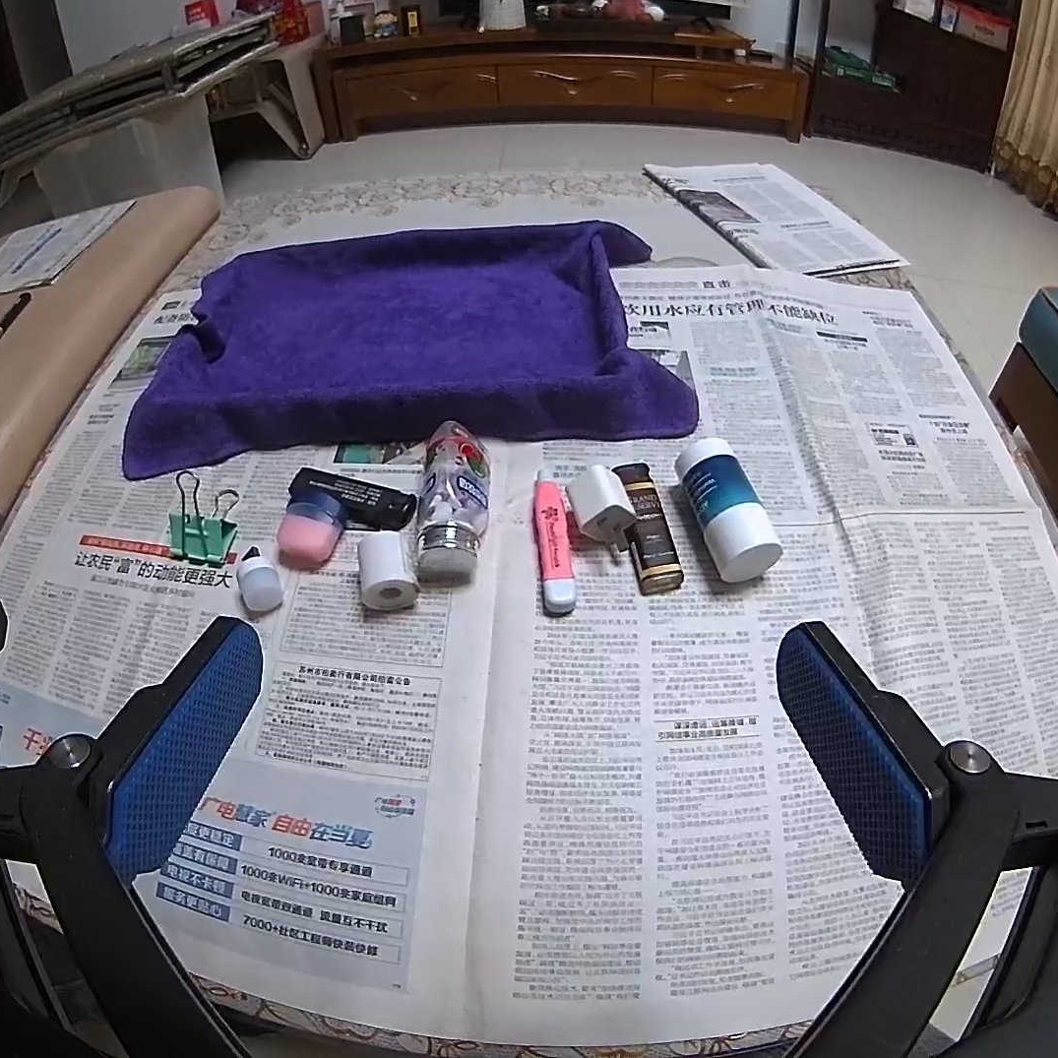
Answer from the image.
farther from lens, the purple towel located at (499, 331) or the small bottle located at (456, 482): purple towel
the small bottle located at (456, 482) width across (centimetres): 4
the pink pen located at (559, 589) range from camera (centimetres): 29
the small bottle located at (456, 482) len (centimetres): 9
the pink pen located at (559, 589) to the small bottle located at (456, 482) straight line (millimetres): 76
